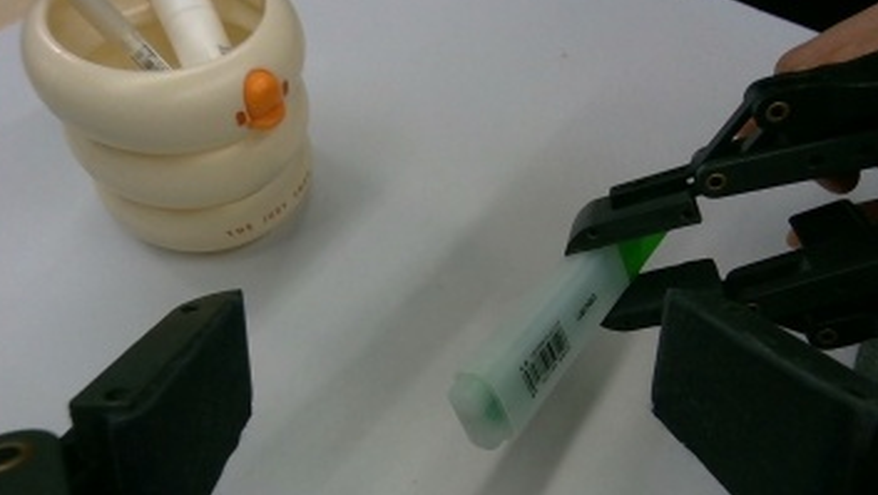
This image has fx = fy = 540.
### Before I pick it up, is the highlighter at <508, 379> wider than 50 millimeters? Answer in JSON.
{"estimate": false}

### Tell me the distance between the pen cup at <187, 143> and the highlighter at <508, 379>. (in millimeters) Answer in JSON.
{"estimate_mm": 140}

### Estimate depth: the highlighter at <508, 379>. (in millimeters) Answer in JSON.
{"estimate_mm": 145}

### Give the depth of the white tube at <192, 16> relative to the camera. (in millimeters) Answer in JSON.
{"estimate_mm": 220}

